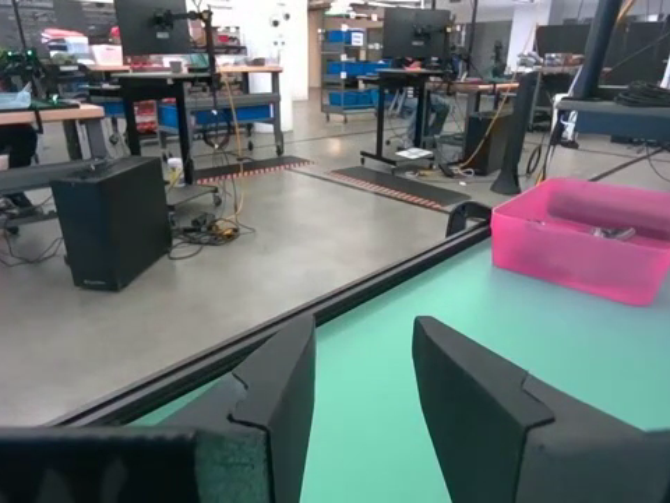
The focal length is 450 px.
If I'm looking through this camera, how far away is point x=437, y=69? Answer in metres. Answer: 4.40 metres
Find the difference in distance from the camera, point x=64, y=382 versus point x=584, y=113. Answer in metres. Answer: 0.56 metres
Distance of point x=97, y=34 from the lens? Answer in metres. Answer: 4.62 metres
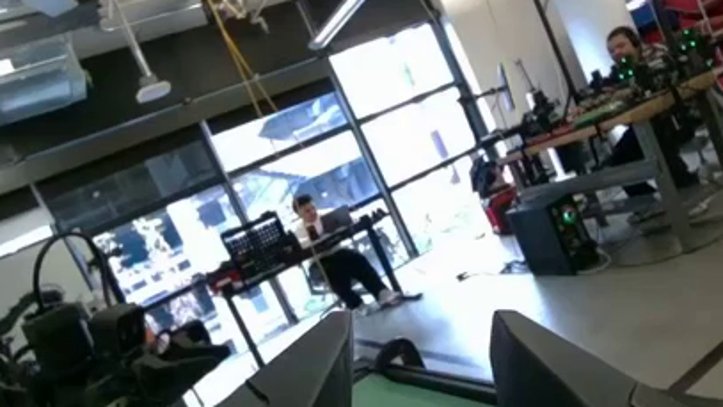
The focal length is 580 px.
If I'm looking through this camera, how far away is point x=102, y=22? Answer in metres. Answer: 3.65 metres
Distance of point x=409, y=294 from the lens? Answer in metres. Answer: 4.74 metres
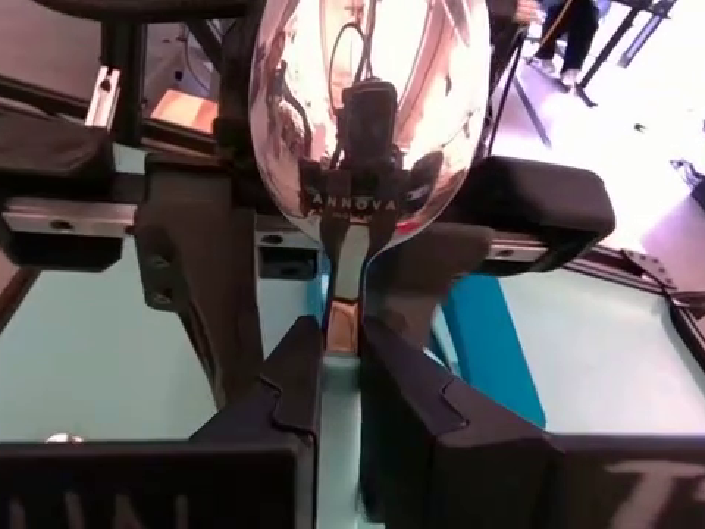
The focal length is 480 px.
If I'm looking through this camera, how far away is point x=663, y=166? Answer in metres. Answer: 3.55 metres
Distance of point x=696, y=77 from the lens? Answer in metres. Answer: 4.41 metres
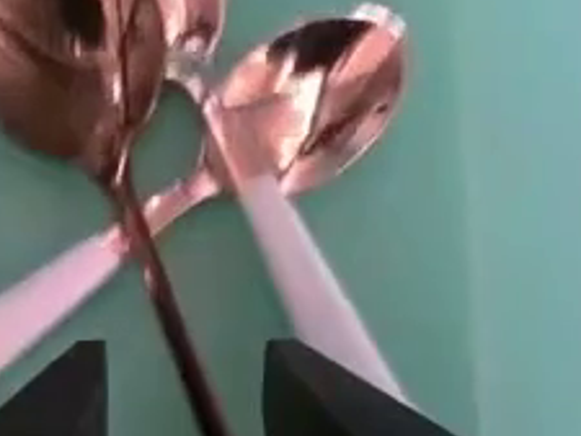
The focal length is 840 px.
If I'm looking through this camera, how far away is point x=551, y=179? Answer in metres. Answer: 0.19 metres
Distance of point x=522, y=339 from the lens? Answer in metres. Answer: 0.18 metres
